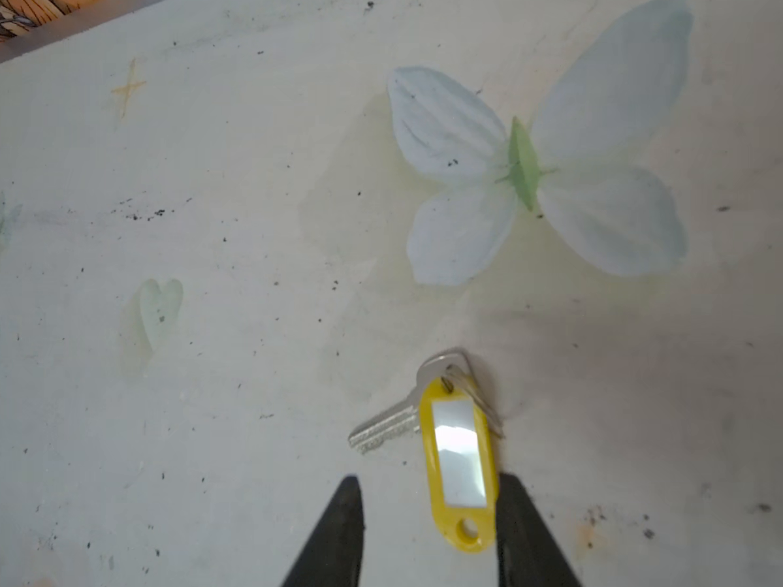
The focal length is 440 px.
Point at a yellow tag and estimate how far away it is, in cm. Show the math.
Location: (450, 417)
Edge pixels: (427, 469), (492, 460)
Span in pixels = √((492 − 427)² + (469 − 460)²) = 66 px
True span ≈ 2.2 cm
Depth = focal length × true span / span in pixels = 440 × 2.2 / 66 = 14.7 cm
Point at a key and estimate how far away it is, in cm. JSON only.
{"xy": [394, 423], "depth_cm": 15.3}
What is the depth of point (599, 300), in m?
0.13
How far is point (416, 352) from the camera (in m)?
0.15
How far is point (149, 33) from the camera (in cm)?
26.7
